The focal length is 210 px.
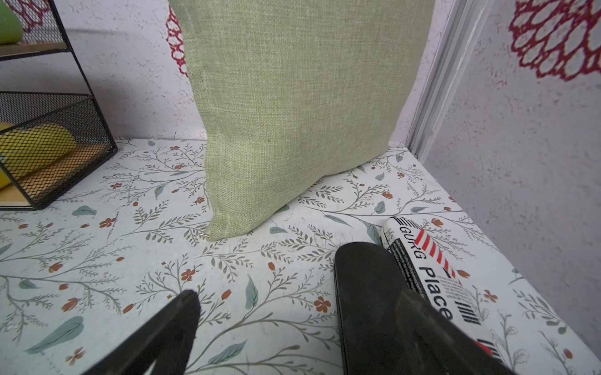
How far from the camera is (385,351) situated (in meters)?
0.155

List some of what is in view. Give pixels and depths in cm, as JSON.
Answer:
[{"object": "printed white pack", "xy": [429, 269], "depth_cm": 19.9}, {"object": "green pillow", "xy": [293, 113], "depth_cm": 20.1}]

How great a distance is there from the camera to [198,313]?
9.7cm

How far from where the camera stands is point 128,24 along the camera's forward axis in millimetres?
398

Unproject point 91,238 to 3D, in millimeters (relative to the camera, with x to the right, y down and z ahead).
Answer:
(-247, 61, 250)

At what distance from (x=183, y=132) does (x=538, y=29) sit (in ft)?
2.132

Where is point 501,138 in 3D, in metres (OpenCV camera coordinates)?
(0.318, -0.065, 0.327)

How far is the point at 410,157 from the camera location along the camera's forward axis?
0.449 meters

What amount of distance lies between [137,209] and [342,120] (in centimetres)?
29.9

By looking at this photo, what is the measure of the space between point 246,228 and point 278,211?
0.192 ft

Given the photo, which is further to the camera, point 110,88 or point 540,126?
point 110,88

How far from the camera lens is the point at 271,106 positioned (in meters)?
0.190

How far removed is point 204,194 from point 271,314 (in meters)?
0.201

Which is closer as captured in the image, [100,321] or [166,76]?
[100,321]

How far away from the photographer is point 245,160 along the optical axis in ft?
0.695

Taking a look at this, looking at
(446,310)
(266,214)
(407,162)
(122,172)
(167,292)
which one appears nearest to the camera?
(446,310)

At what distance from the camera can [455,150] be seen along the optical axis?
0.416 meters

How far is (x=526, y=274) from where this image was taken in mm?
287
